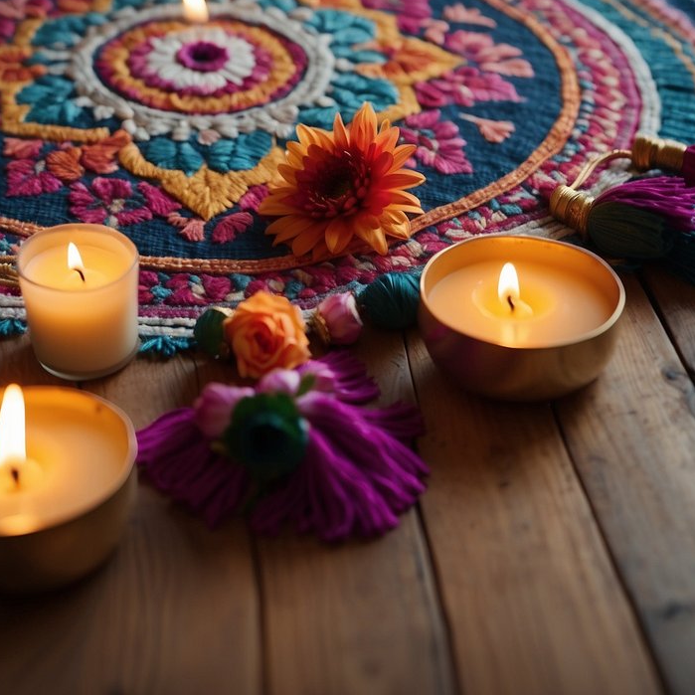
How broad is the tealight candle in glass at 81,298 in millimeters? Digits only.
55
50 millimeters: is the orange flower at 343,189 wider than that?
Yes
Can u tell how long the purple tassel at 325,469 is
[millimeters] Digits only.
94
